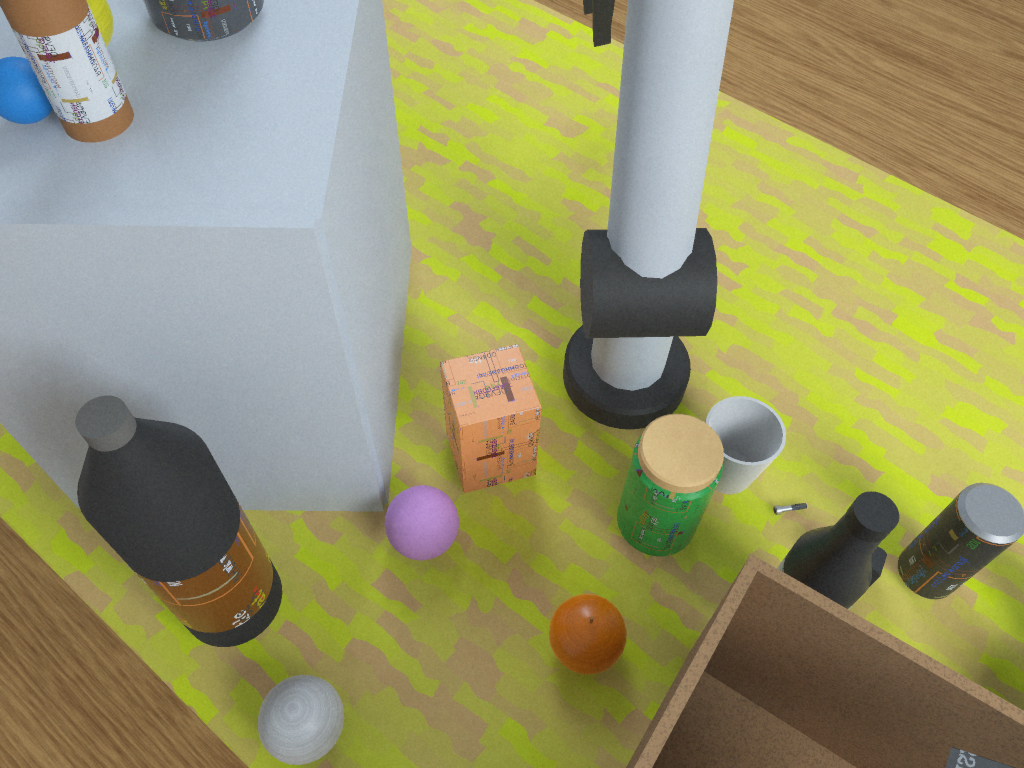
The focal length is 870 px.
- the can near column 961, row 540 z-depth: 70.0 cm
- larger camera distance the bottle near column 175, row 522 or the surface at column 283, row 585: the surface at column 283, row 585
- the cup near column 745, row 440 distance from lens: 84.9 cm
